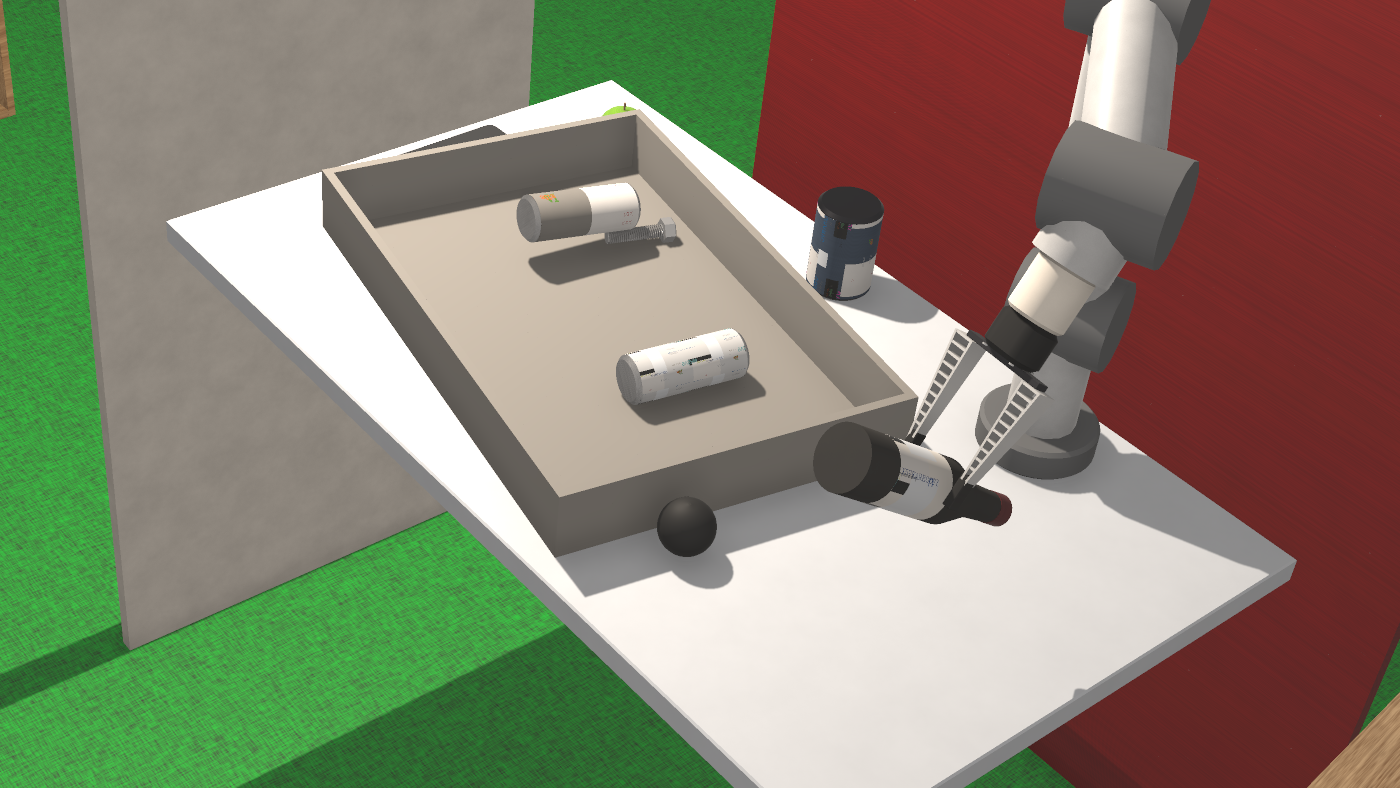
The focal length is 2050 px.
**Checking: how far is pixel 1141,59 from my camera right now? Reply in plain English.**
Relative to the camera, pixel 1141,59 sits at a depth of 172 cm.

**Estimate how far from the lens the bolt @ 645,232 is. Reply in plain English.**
From where the picture was taken, the bolt @ 645,232 is about 234 cm away.

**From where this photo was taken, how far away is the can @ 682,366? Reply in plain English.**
The camera is separated from the can @ 682,366 by 210 cm.

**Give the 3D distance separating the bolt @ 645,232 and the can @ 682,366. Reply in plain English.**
The distance of the bolt @ 645,232 from the can @ 682,366 is about 29 cm.

